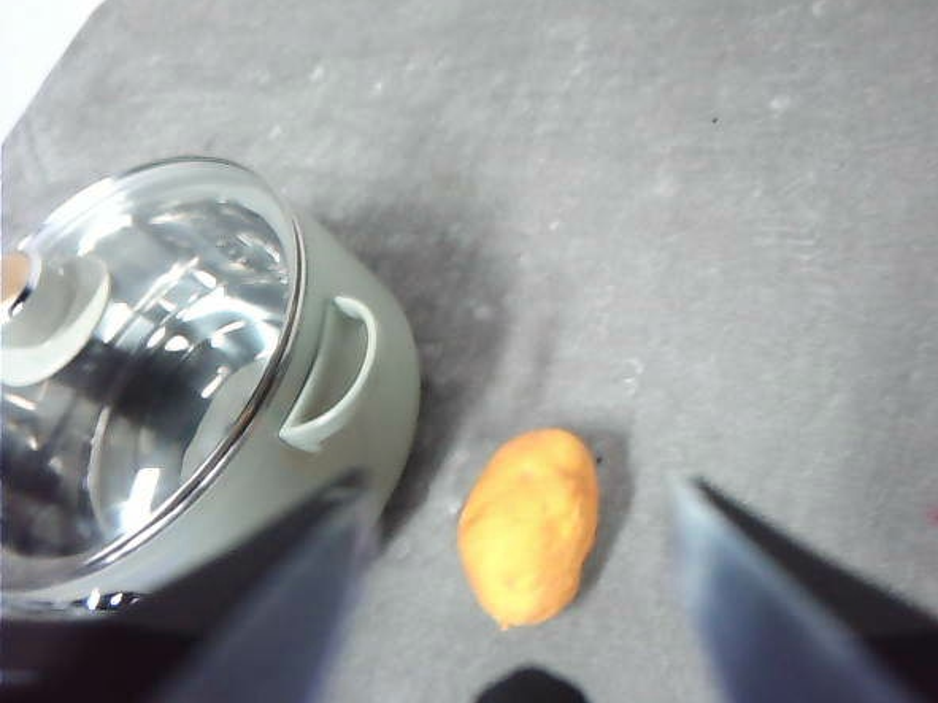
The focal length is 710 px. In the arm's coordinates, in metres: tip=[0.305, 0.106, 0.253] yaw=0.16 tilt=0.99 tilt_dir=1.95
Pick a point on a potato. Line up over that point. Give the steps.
Potato: pixel (530, 524)
Where the gripper would land: (684, 686)
Error right in the image ≈ -0.055 m
Error up in the image ≈ 0.061 m
Image right, in the arm's axes = (cos(yaw), sin(yaw)) = (cos(0.16), sin(0.16)) = (0.987, 0.159)
Image up, in the arm's axes = (-sin(yaw), cos(yaw)) = (-0.159, 0.987)
Move = error right × image right + error up × image up = -0.055 × (0.987, 0.159) + 0.061 × (-0.159, 0.987) = (-0.064, 0.051) m
New position = tip + move = (0.305, 0.106) + (-0.064, 0.051) = (0.241, 0.157) m
Distance to move = √((-0.064)² + 0.051²) = 0.082 m
Lined up before the move (within 0.02 m)? 0.082 ≥ 0.02, so no
